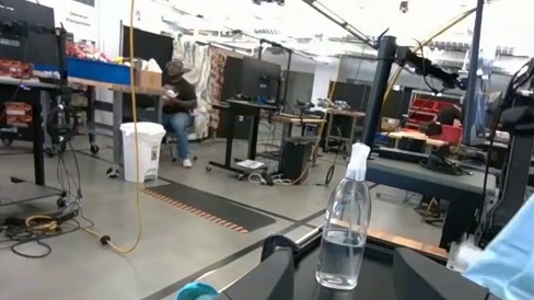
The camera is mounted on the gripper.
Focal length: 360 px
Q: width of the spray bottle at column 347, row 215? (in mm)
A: Roughly 77 mm
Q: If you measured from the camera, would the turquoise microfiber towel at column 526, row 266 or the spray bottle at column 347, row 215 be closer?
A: The turquoise microfiber towel
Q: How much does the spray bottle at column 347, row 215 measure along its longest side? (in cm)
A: Roughly 25.4 cm
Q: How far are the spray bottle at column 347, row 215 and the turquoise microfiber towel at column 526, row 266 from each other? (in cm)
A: Roughly 26.7 cm
